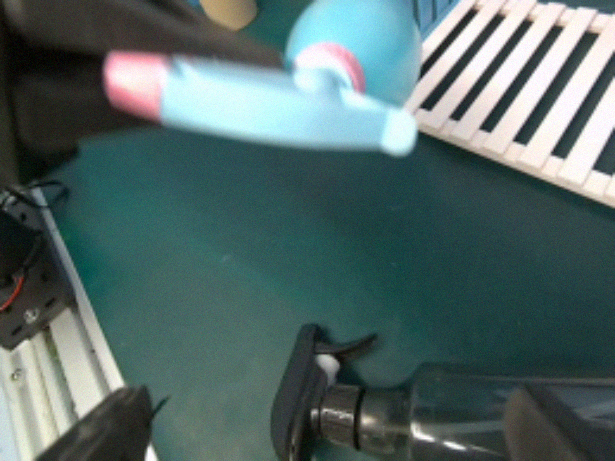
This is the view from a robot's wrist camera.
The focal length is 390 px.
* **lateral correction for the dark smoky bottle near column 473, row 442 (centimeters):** 7.4 to the right
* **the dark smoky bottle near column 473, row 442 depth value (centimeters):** 19.1
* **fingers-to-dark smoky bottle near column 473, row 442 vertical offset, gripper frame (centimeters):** 9.9 down
